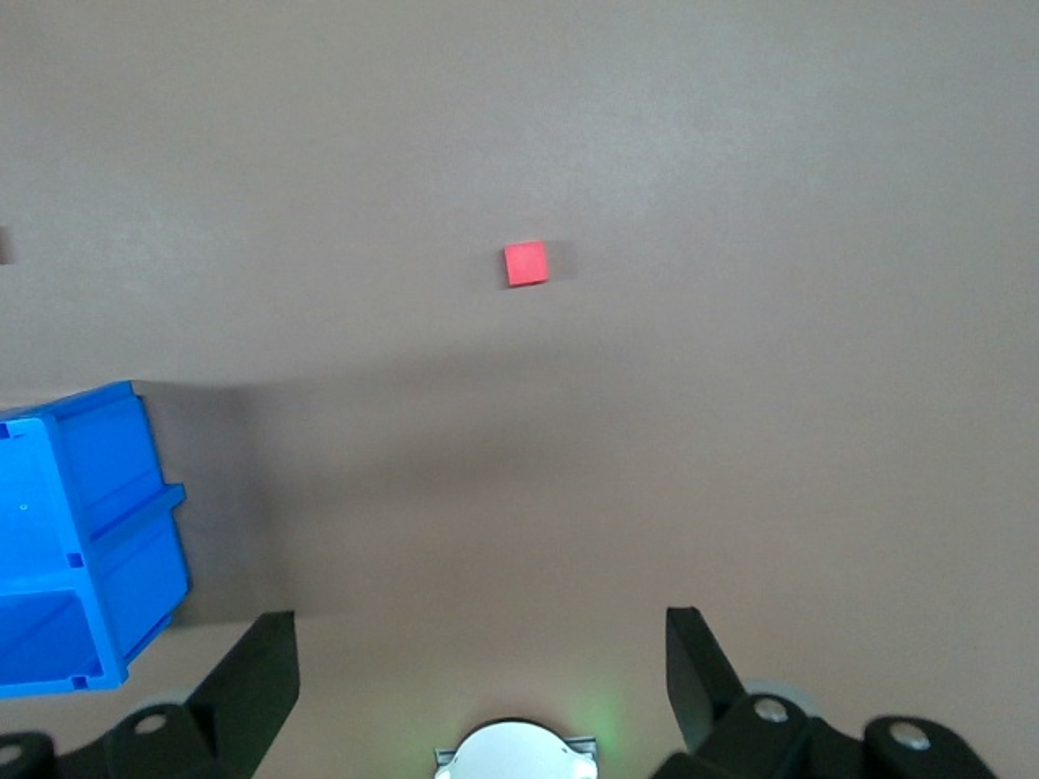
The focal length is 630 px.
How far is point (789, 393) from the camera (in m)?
0.610
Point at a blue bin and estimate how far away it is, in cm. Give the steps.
Position in the image: (91, 559)
Edges: (94, 391), (94, 688)
Size in the image = 688 - 391 = 297 px
Actual size ≈ 26.0 cm
Depth = focal length × actual size / size in the image = 630 × 26.0 / 297 = 55.2 cm
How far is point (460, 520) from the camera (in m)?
0.654
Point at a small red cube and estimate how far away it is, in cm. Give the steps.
Position in the image: (525, 258)
Edges: (524, 244), (529, 283)
Size in the image = √((529 - 524)² + (283 - 244)²) = 39 px
Actual size ≈ 3.5 cm
Depth = focal length × actual size / size in the image = 630 × 3.5 / 39 = 56.5 cm
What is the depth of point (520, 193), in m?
0.578
